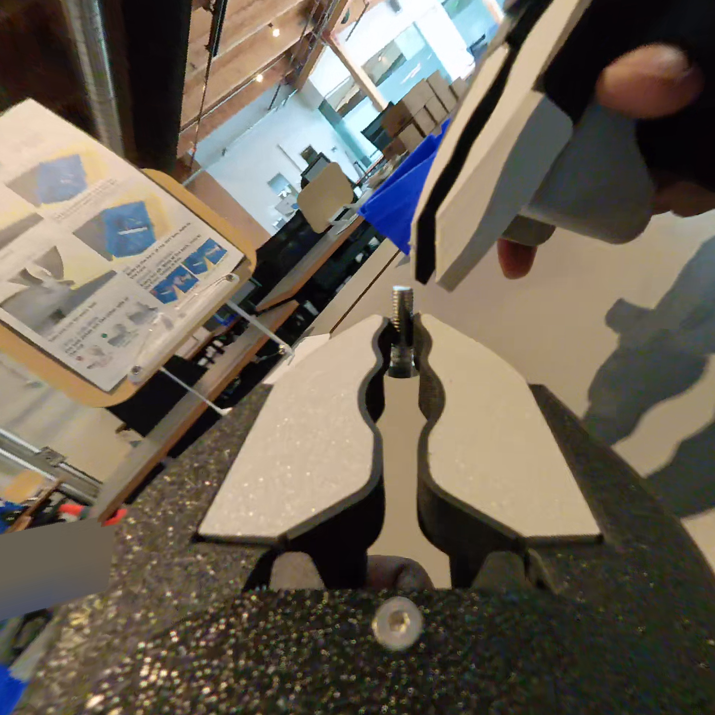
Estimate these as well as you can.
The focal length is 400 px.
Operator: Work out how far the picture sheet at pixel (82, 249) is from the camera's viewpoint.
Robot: 62.5 centimetres
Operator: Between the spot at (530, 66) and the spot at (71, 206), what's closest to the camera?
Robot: the spot at (530, 66)
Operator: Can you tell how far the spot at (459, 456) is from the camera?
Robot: 7.6 centimetres
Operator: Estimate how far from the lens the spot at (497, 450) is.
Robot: 7.7 centimetres
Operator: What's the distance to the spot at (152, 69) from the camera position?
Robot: 369.6 centimetres
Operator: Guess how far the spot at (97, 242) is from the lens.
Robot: 63.1 centimetres
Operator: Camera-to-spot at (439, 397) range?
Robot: 9.2 centimetres
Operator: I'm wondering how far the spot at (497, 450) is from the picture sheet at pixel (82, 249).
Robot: 71.0 centimetres
